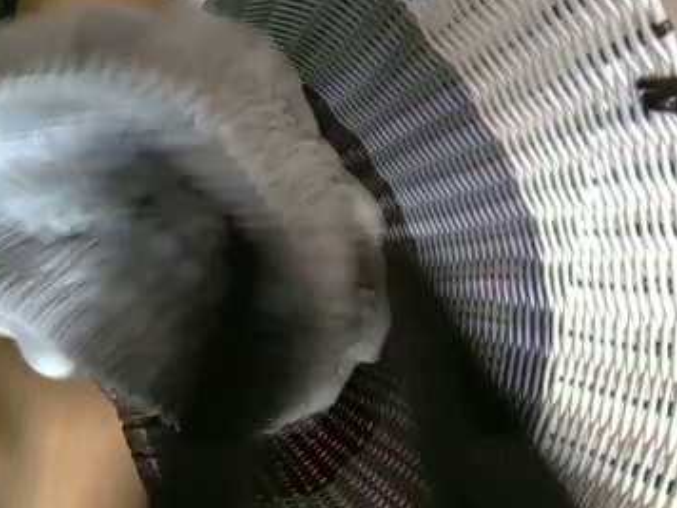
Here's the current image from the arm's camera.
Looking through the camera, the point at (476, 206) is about 21.3 in away.
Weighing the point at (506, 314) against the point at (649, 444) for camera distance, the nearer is the point at (649, 444).
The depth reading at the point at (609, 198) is 17.1 in.
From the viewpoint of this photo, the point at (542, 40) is 17.1 in away.
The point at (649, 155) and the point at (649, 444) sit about 7.5 in from each other.
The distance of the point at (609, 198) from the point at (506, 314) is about 5.4 in.
